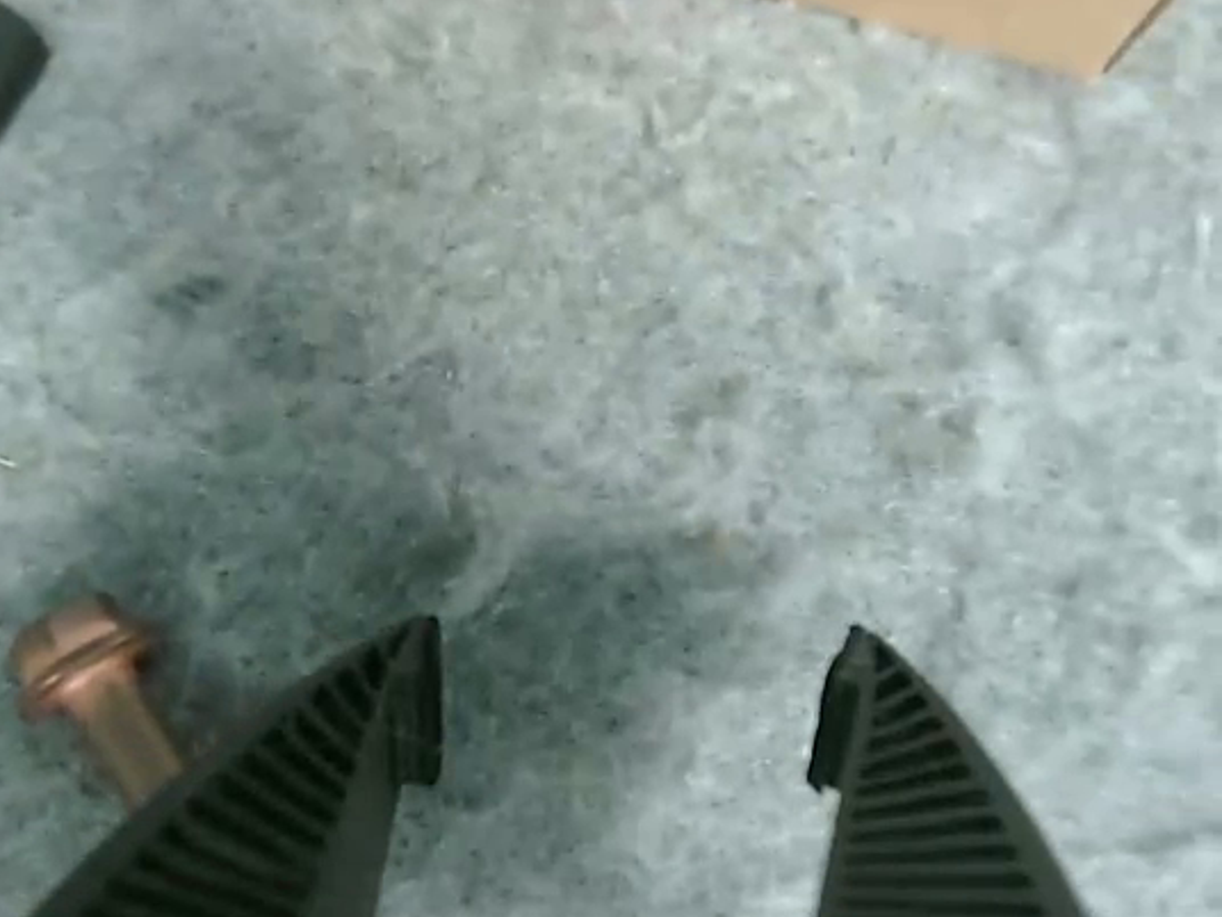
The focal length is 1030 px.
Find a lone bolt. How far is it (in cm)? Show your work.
Location: (108, 696)
Edge pixels: (35, 625), (174, 747)
Apparent span = sqrt((174 - 35)**2 + (747 - 625)**2) = 185 px
Real span ~ 2.4 cm
Depth = focal length * real span / apparent span = 1030 * 2.4 / 185 = 13.4 cm
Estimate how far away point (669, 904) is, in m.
0.139
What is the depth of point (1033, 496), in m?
0.156
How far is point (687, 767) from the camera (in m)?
0.144
